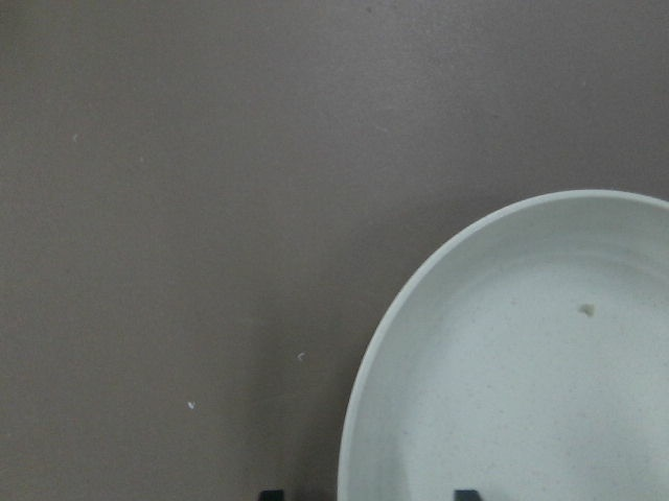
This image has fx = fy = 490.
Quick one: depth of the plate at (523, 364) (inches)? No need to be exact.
7 inches.
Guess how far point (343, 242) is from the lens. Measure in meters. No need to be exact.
0.18 meters.
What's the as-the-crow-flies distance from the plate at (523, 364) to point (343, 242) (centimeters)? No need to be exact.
8 centimeters.
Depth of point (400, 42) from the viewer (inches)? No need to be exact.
8 inches.
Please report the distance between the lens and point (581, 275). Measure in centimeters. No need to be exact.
18 centimeters.
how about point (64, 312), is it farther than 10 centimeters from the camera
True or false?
True.
